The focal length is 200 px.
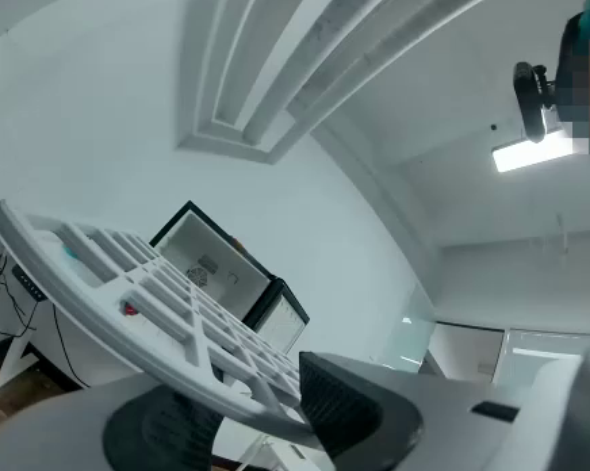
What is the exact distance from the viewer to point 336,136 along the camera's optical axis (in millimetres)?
1917

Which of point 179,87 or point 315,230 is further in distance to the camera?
point 315,230

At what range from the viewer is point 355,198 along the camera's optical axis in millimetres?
1811

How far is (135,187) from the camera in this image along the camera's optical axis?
84.4 cm

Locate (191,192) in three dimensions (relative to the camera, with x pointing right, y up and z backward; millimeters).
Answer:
(-562, 243, -1021)

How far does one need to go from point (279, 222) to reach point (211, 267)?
2.123 ft

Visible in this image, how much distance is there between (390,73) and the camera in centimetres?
148.8

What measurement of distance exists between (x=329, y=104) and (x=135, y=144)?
922mm

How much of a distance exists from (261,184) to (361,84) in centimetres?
79.8

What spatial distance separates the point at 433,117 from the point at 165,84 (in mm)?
2052

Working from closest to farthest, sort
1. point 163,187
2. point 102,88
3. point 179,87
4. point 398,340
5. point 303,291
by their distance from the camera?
point 102,88 → point 179,87 → point 163,187 → point 303,291 → point 398,340

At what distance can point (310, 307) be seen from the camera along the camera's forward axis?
1340 mm

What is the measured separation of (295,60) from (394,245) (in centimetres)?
184.8

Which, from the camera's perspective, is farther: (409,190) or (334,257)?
(409,190)

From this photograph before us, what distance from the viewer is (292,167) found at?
4.818 ft

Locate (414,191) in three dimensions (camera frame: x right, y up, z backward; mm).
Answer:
(1432, 528, -2302)

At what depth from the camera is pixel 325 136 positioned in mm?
1796

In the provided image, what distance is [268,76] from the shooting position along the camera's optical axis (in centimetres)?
100.5

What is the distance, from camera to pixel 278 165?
139.4cm

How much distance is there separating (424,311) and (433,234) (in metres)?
1.045

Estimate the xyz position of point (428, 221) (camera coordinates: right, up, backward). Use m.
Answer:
(1.757, 0.199, -2.514)

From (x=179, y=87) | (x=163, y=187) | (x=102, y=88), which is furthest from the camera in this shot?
(x=163, y=187)
